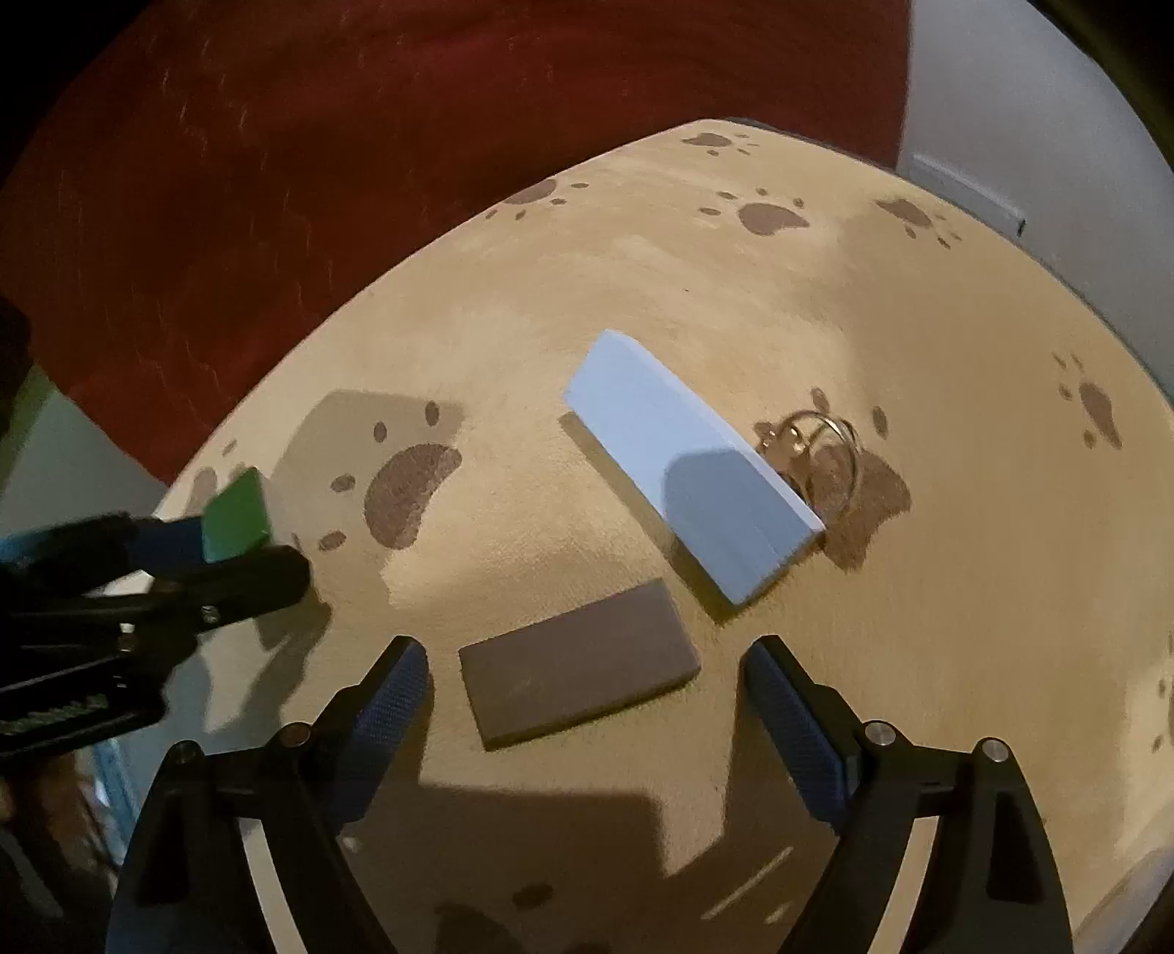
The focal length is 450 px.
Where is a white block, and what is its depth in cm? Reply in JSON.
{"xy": [723, 501], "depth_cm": 11.3}
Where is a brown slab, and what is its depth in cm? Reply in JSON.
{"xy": [601, 657], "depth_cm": 10.9}
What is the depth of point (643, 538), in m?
0.13
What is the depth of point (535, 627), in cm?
11.5
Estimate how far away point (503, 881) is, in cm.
9.8
